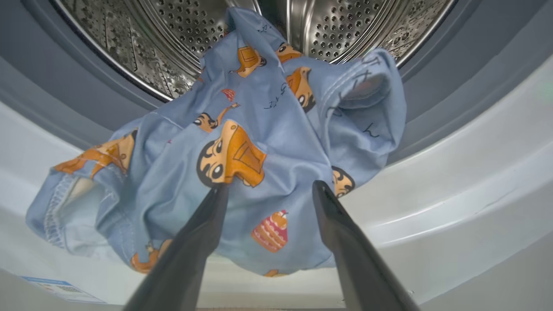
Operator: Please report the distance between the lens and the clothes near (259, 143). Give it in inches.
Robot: I'd say 5.2 inches.
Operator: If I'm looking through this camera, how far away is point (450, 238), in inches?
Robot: The camera is 6.7 inches from point (450, 238).
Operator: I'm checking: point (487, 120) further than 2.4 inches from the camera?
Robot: yes
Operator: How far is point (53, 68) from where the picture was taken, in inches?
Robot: 5.7 inches from the camera.
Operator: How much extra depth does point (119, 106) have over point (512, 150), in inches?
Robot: 2.0 inches more distance.
